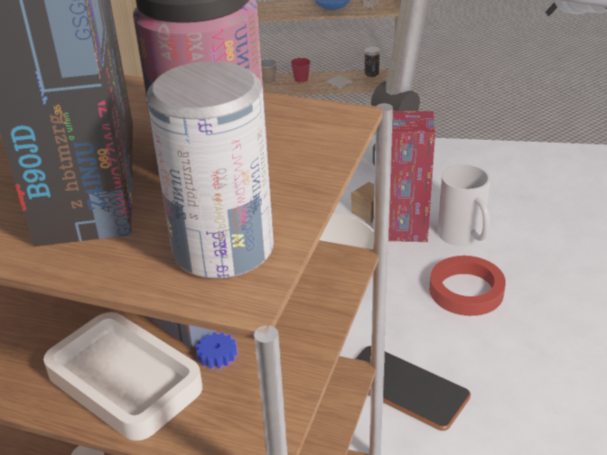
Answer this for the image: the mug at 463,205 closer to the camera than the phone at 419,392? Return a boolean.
false
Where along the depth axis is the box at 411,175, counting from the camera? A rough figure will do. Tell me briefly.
About 1227 millimetres.
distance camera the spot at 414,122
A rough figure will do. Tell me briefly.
Depth: 1206 millimetres.
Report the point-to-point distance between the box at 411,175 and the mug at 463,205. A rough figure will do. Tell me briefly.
About 93 millimetres.
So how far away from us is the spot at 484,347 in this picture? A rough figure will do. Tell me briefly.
About 1112 millimetres.
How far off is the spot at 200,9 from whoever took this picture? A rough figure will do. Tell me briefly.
525 millimetres from the camera.
